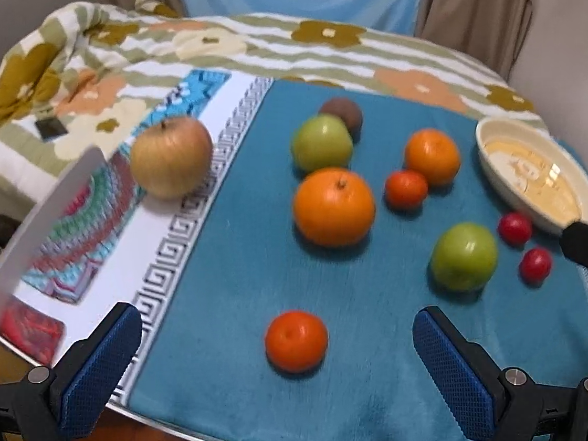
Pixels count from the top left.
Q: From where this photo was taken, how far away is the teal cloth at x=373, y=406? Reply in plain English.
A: Roughly 165mm.
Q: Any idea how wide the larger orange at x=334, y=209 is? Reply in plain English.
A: Just about 59mm.
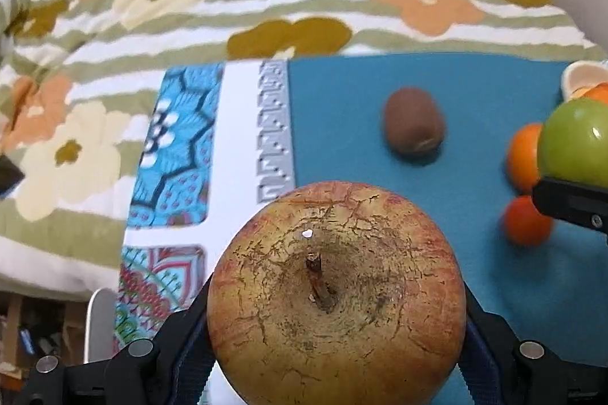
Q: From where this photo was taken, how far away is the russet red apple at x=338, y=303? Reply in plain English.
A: Roughly 72mm.
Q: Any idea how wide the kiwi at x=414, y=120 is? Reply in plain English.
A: Just about 47mm.
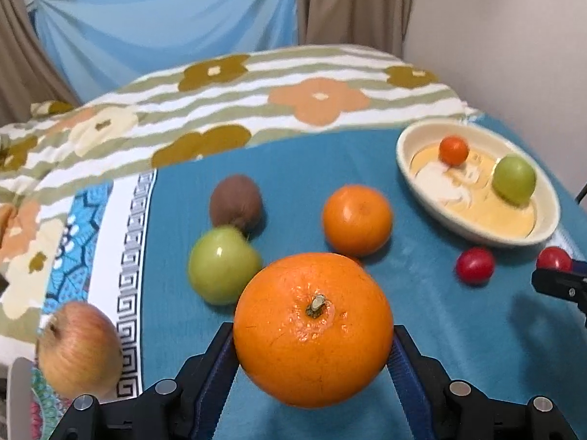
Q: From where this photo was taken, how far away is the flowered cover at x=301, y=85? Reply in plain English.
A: Roughly 819mm.
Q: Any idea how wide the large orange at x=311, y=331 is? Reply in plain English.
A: Just about 55mm.
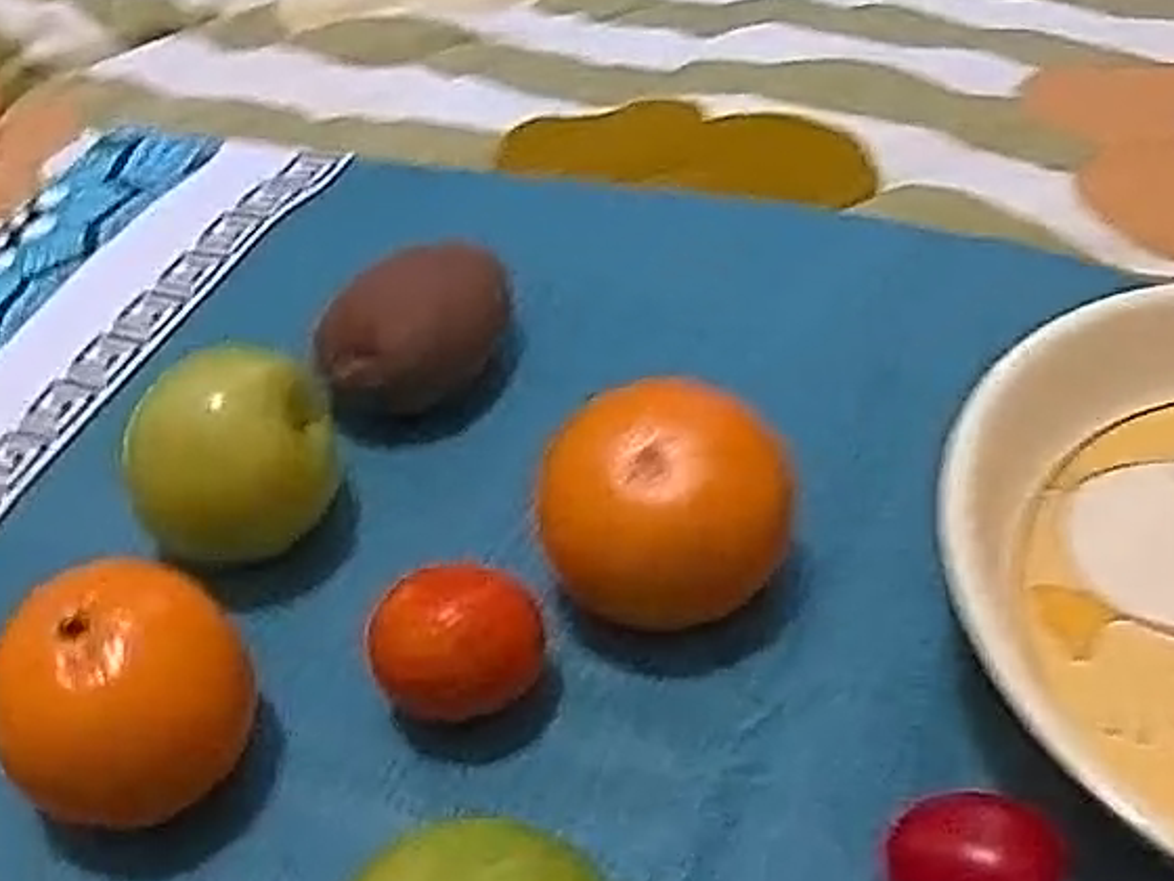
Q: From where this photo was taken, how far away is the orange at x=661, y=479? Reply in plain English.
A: Roughly 274mm.
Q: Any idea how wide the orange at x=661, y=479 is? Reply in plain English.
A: Just about 56mm.
